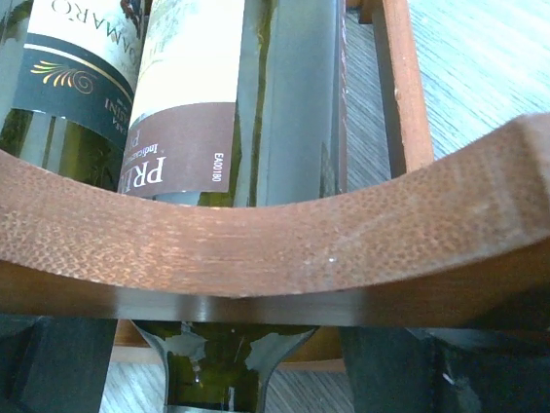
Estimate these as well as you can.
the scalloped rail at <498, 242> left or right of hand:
right
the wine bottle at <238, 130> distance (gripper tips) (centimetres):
5.8
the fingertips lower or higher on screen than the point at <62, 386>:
higher
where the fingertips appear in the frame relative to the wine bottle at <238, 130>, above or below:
below
